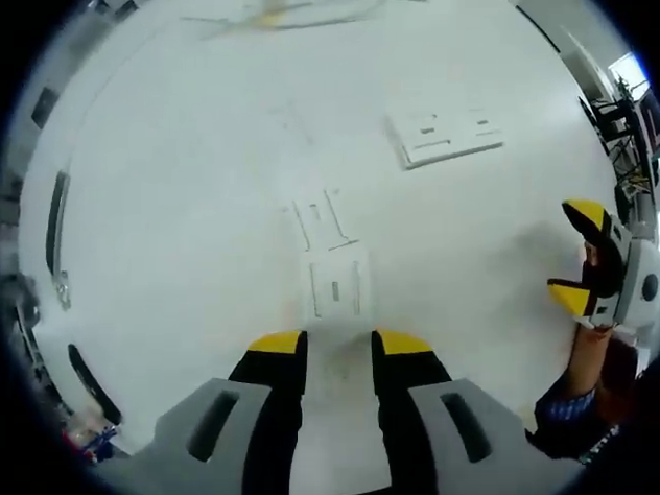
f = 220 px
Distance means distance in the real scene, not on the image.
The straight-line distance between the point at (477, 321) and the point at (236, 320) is 180 millimetres.
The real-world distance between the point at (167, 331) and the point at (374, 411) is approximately 182 millimetres.
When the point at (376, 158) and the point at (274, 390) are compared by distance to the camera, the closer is the point at (274, 390).
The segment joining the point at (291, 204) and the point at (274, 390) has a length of 106 millimetres.
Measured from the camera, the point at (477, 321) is 138 millimetres away.
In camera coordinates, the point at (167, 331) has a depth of 140 millimetres.
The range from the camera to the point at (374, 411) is 140 millimetres.
